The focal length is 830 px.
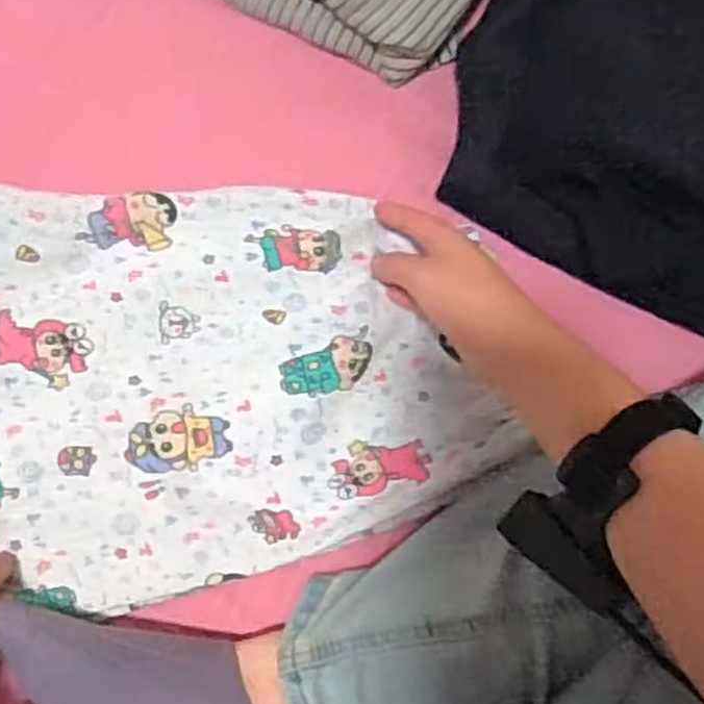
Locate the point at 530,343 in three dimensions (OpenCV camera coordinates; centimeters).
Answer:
(8.9, -0.4, 43.7)

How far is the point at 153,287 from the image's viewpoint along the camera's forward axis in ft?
1.749

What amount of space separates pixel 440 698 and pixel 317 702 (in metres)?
0.072

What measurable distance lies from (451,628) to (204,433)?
0.632 feet

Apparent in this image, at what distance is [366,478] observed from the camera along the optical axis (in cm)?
53.5

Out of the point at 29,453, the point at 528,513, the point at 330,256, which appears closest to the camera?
the point at 528,513

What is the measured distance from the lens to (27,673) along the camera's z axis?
0.459 meters

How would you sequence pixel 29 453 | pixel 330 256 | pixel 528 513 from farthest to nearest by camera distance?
pixel 330 256, pixel 29 453, pixel 528 513

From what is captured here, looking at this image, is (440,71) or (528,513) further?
(440,71)

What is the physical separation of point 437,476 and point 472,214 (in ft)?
0.577

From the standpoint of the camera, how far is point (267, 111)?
1.945 ft

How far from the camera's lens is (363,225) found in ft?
1.879

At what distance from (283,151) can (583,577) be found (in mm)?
346

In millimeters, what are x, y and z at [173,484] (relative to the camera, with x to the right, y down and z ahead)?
(-115, 85, 521)

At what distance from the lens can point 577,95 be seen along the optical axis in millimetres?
530

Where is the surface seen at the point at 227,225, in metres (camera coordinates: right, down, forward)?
(-0.083, -0.084, 0.549)

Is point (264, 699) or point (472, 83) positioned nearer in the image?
point (264, 699)

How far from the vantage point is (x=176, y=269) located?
0.536m

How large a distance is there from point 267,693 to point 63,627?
4.93 inches

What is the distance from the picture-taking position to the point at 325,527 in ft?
1.729

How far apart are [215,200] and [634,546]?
32.9 cm

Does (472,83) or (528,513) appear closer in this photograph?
(528,513)

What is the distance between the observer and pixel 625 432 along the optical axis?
1.349 ft
